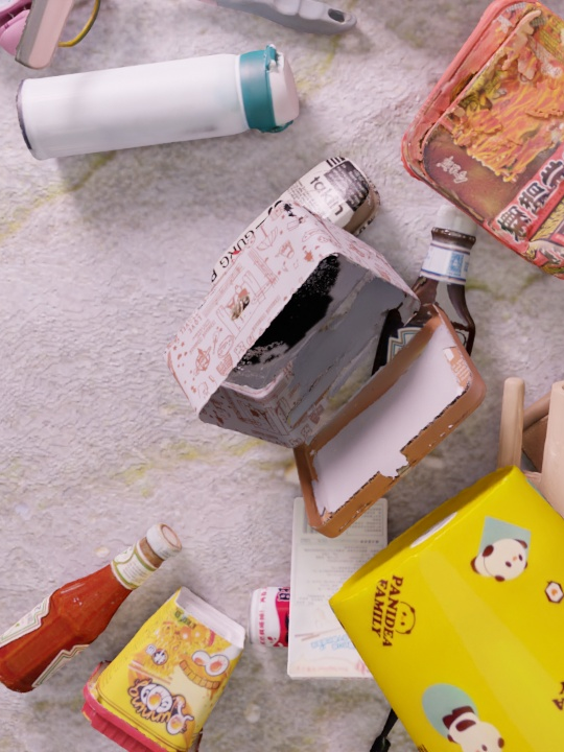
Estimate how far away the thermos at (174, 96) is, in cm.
79.7
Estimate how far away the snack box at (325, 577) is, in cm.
83.7
